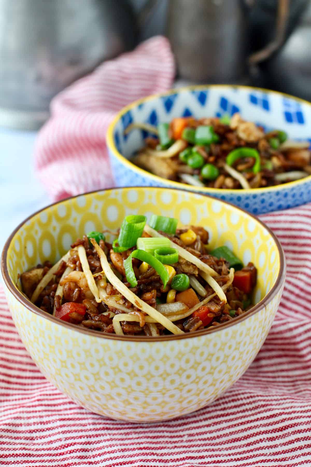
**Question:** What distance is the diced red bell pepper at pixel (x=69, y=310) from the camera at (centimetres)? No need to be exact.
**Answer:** 39

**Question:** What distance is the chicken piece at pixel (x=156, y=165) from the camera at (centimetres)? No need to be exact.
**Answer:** 54

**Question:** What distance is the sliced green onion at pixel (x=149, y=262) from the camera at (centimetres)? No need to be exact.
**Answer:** 39

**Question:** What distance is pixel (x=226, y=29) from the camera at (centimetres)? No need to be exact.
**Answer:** 64

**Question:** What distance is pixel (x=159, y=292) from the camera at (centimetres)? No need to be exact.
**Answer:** 40

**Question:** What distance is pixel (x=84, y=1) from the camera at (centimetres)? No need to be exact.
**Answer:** 65

